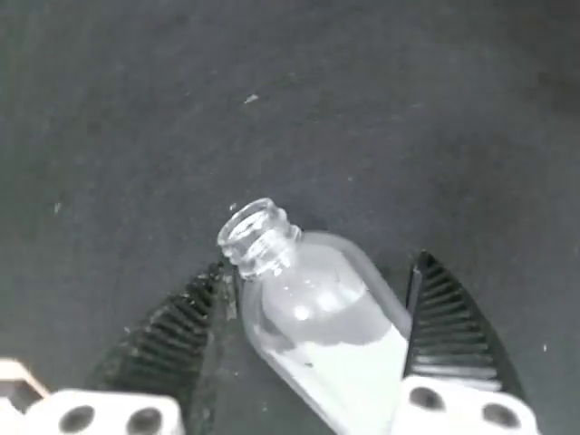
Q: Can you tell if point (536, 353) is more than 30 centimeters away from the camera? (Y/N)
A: N
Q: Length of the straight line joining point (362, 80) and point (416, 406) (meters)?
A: Around 0.083 meters.
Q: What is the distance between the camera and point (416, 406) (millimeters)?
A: Point (416, 406) sits about 74 millimeters away.
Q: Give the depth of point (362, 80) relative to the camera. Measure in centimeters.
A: 11.6 centimeters from the camera.
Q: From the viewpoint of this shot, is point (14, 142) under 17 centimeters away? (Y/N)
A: Y
